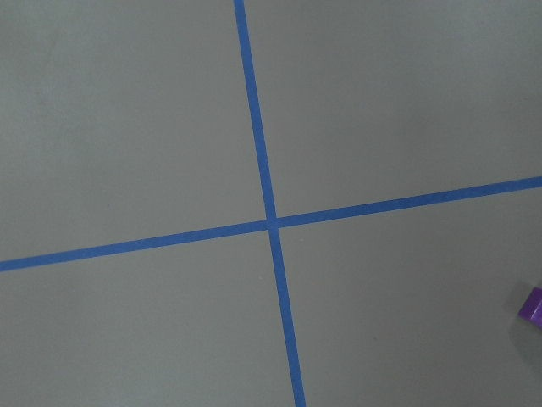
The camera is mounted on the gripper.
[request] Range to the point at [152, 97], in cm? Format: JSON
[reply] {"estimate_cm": 39.3}
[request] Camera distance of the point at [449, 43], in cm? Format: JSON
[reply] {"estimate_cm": 37.7}
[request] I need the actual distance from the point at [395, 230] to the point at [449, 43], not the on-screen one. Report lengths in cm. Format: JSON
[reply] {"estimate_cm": 18.6}
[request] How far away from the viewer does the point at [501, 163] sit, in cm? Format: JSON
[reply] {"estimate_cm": 36.9}
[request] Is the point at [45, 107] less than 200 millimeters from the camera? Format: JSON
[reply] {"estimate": false}
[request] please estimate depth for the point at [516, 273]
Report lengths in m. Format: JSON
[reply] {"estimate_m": 0.363}
